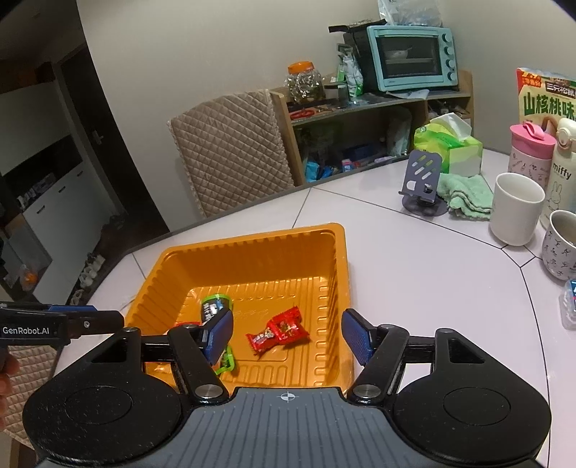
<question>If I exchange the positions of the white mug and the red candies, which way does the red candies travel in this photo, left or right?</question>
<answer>right</answer>
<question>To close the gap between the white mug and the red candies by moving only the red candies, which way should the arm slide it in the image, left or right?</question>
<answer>right</answer>
